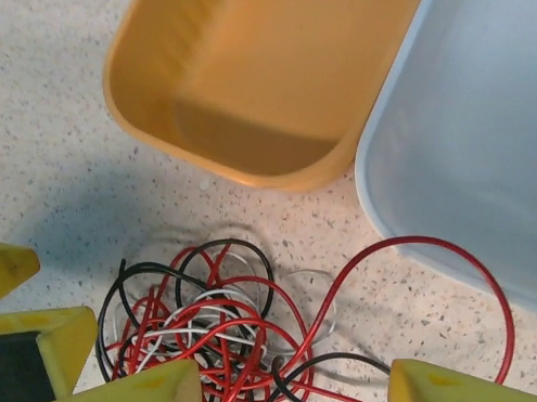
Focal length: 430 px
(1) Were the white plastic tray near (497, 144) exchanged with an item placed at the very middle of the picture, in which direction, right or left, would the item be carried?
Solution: right
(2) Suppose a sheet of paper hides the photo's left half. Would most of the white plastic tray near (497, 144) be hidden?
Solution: no
